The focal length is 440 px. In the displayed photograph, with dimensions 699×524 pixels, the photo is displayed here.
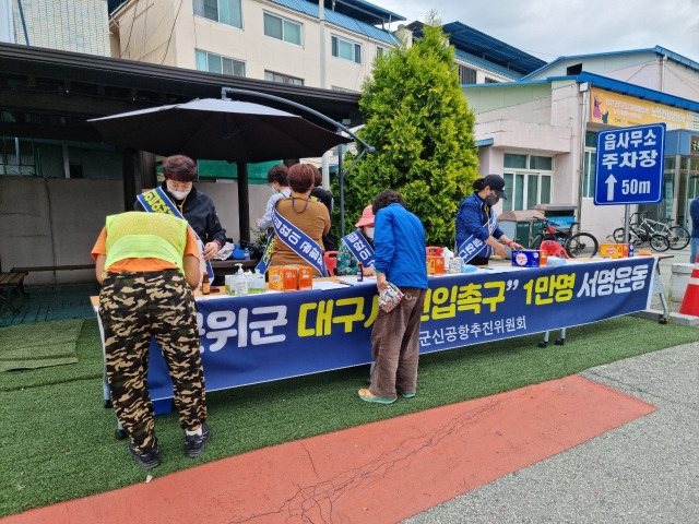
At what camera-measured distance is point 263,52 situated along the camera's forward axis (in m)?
16.7

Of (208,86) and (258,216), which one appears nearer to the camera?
(208,86)

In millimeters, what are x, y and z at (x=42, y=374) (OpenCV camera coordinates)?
(-2634, 969, 3781)

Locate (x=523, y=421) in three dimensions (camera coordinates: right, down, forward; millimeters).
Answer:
(1225, 1125, 3104)

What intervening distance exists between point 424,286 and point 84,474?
237 cm

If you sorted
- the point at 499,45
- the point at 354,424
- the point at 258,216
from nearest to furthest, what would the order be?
the point at 354,424 → the point at 258,216 → the point at 499,45

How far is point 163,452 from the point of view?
263 cm

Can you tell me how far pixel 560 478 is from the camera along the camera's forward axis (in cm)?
247

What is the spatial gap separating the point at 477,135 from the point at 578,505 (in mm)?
11321

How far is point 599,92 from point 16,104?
46.4 ft

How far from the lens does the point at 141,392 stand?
2.43 m

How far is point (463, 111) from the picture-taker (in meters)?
6.38

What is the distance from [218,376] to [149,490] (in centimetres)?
88

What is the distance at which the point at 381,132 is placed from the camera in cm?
638

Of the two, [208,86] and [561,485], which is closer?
[561,485]

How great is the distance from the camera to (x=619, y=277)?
511 centimetres

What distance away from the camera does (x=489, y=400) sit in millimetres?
3420

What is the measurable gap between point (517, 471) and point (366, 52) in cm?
2064

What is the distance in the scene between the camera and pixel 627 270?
16.9 feet

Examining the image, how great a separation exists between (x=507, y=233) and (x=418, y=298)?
9162 millimetres

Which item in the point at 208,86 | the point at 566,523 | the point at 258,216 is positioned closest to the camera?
the point at 566,523

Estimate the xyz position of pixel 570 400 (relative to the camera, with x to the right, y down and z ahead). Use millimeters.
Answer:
(1724, 1077, 3439)

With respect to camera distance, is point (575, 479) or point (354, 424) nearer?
point (575, 479)
